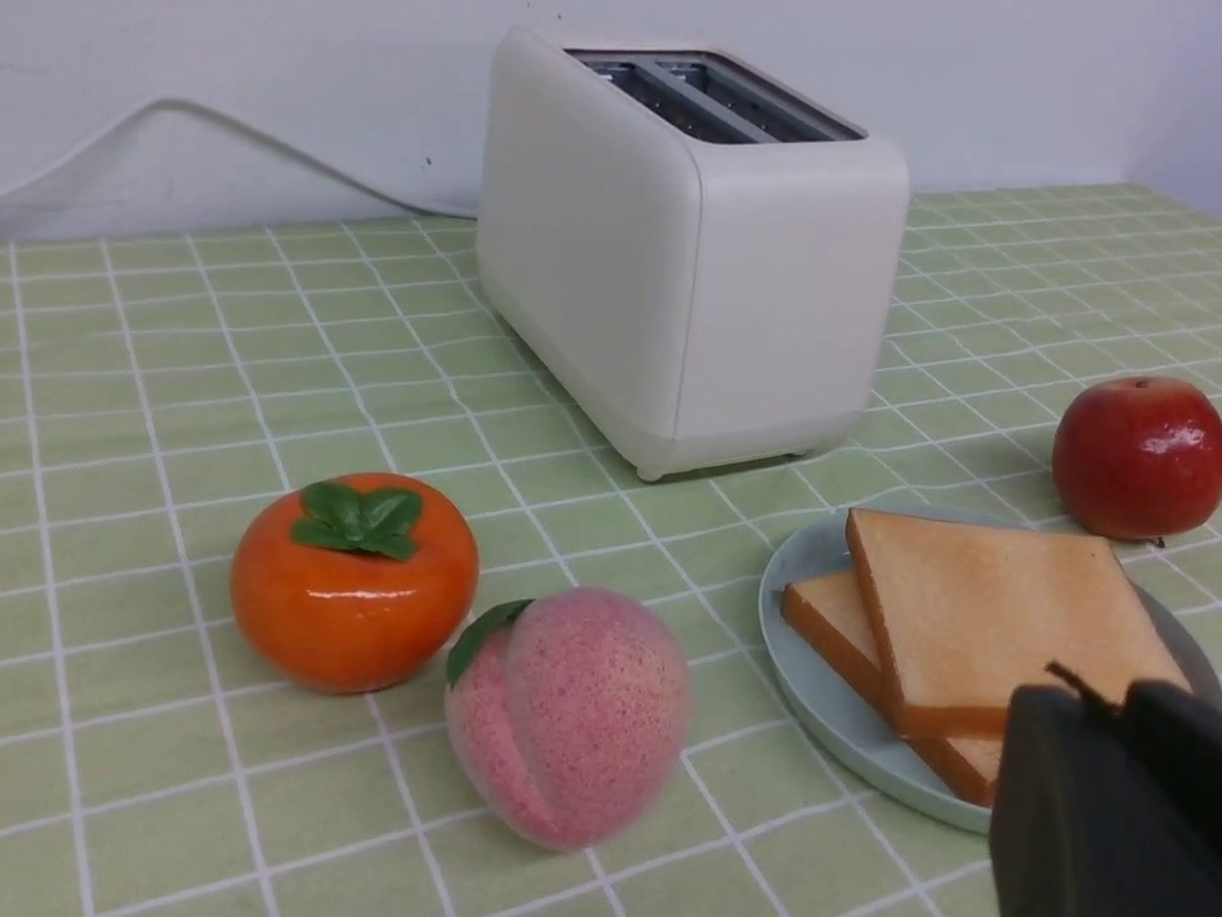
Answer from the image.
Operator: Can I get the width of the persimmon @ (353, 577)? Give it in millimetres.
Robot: Somewhere near 83 millimetres.
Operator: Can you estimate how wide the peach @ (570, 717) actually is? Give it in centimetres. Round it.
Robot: About 7 centimetres.
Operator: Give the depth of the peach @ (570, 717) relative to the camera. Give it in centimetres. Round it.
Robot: Somewhere near 34 centimetres.
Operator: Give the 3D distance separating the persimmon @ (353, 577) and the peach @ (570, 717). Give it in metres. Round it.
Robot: It's about 0.09 metres.
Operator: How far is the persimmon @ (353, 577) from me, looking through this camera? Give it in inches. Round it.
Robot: Estimated at 15 inches.
